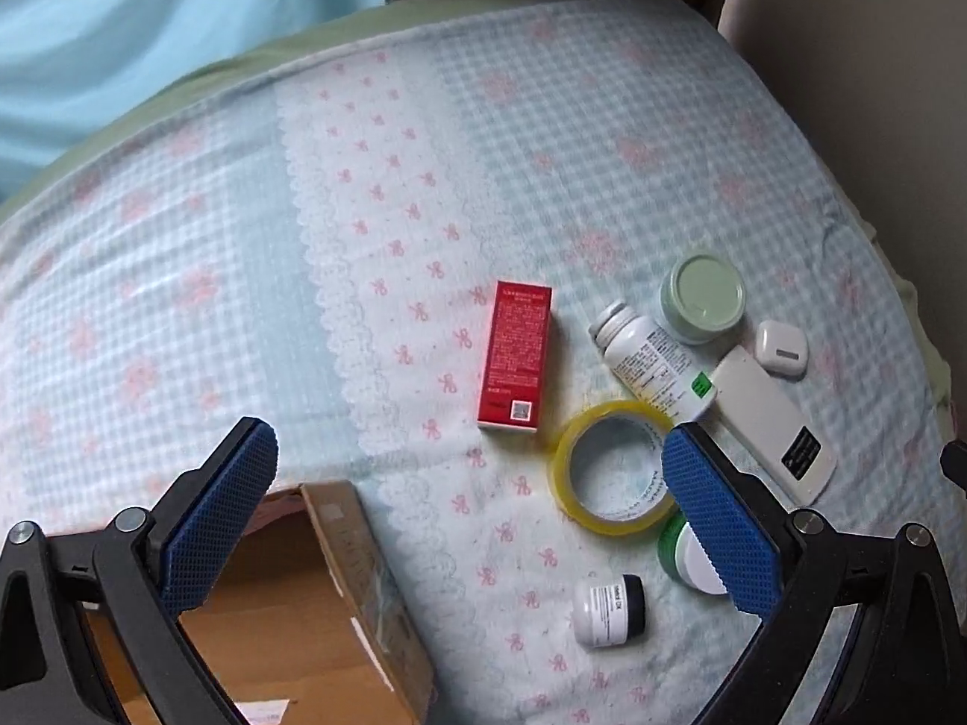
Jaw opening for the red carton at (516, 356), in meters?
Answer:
0.043 m
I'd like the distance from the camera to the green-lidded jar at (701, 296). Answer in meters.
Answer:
0.338 m
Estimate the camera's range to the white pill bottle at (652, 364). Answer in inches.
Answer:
12.7 in
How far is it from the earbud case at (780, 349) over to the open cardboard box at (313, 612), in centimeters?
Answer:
44.9 cm
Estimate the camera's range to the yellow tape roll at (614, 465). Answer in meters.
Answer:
0.326 m
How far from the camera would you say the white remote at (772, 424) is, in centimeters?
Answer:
32.2 cm
